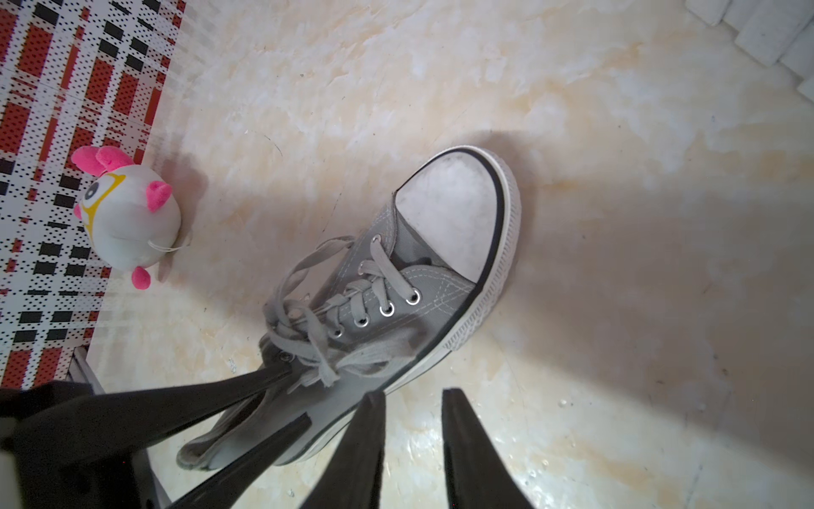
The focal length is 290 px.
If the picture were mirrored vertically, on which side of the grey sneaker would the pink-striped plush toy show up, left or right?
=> left
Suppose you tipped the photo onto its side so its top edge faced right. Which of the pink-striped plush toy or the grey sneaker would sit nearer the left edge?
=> the grey sneaker
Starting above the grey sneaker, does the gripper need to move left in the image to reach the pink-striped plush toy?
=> yes
